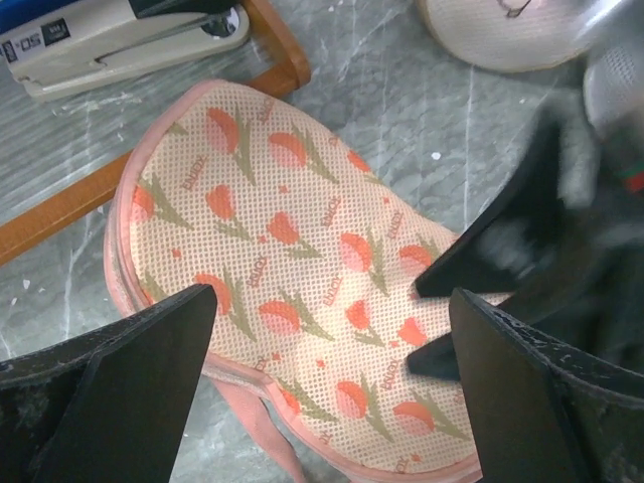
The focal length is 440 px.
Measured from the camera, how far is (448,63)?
361 mm

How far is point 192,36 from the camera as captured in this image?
0.305 metres

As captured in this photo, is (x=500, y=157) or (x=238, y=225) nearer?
(x=238, y=225)

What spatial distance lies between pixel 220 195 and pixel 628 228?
222mm

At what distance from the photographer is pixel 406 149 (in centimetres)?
34.7

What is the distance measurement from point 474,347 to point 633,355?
3.39 inches

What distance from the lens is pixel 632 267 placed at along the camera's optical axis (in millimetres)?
128

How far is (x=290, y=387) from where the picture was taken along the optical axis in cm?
29.9

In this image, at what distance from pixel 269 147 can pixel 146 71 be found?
10.6cm

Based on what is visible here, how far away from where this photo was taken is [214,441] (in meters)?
0.304

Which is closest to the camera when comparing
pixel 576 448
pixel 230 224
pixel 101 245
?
pixel 576 448

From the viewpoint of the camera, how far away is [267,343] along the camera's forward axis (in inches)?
11.33

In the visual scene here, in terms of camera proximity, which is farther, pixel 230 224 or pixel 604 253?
pixel 230 224

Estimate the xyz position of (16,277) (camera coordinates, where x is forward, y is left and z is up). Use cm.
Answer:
(29.8, 20.2, -2.4)

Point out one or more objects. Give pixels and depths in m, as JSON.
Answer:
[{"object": "stapler", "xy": [114, 40], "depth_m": 0.276}, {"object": "laundry bag", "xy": [286, 242], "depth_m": 0.297}]

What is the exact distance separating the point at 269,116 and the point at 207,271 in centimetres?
10.8

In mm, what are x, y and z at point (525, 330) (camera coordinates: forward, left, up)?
(100, -49, -21)

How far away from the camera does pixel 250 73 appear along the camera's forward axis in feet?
1.087
